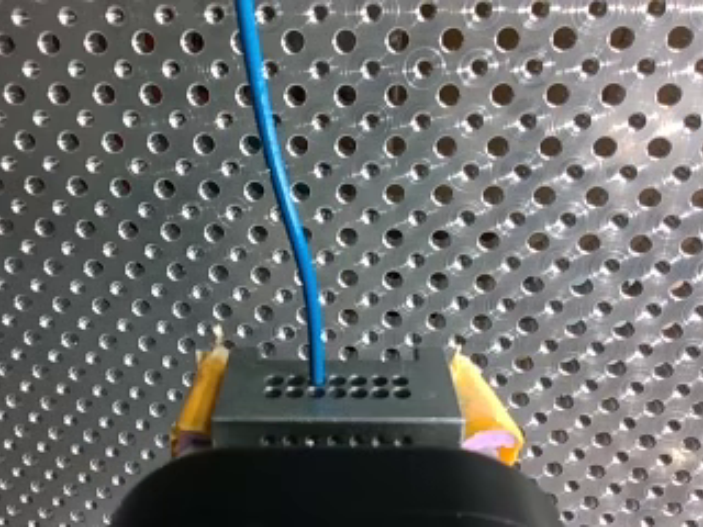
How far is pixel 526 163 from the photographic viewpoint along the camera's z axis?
0.268m

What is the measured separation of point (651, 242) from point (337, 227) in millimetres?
129

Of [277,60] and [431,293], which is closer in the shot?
[277,60]

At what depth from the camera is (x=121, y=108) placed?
0.900ft

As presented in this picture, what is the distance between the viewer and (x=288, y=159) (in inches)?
10.89

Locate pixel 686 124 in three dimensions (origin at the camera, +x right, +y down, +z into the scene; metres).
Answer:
(0.127, -0.053, 0.259)

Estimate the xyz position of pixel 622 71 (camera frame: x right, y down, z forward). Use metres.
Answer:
(0.100, -0.071, 0.251)

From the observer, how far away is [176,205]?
28.9cm

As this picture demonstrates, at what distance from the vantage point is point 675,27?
0.796 feet

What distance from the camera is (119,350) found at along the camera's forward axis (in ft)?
1.066

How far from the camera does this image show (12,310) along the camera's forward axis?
32.2cm

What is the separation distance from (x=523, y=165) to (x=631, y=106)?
4.4 centimetres

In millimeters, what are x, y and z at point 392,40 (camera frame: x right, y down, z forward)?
(15, -85, 256)

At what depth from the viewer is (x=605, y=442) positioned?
1.053 feet

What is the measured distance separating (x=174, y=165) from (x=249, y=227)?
0.135 feet

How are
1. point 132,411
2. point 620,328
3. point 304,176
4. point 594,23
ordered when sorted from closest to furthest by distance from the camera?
point 594,23 → point 304,176 → point 620,328 → point 132,411

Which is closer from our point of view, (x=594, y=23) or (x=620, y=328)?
(x=594, y=23)

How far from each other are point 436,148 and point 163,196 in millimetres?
120

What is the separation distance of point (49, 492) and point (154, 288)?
15.7 centimetres

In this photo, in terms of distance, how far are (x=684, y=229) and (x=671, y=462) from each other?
120 millimetres

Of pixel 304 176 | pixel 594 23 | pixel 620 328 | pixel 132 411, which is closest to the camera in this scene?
pixel 594 23

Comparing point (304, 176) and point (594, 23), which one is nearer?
point (594, 23)

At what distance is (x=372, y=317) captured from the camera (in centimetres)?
30.3
